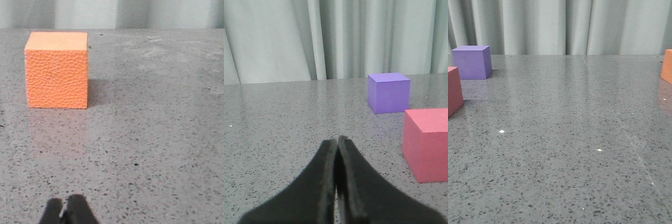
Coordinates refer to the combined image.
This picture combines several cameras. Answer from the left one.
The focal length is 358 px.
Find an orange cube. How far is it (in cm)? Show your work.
Location: (56, 68)
Opposite edges: (25, 70), (87, 70)
Apparent span = 87 - 25 = 62 px
Actual span ≈ 5.9 cm
Distance from the camera = focal length · actual span / apparent span = 358 · 5.9 / 62 = 34.1 cm
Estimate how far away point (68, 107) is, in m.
0.363
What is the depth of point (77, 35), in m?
0.377
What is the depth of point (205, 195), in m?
0.246
